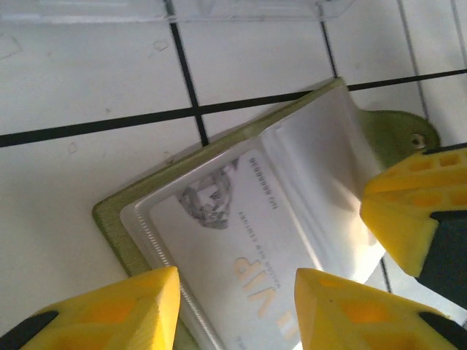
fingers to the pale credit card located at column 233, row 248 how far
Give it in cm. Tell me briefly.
My estimate: 2.7 cm.
